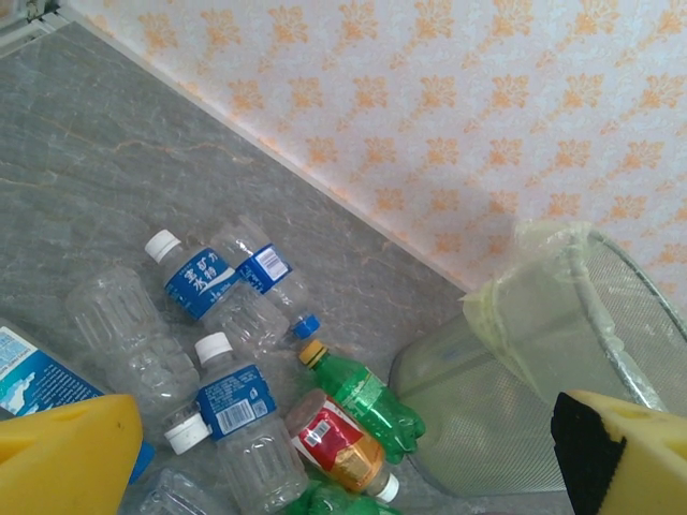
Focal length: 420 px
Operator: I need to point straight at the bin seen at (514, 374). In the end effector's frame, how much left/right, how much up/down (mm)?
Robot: It's 165 mm right and 205 mm down.
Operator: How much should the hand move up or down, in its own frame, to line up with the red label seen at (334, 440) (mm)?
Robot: It's 259 mm down in the gripper's frame.
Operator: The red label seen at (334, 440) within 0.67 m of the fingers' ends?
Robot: yes
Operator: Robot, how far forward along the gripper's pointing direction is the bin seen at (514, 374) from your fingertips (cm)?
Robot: 24.8 cm or so.
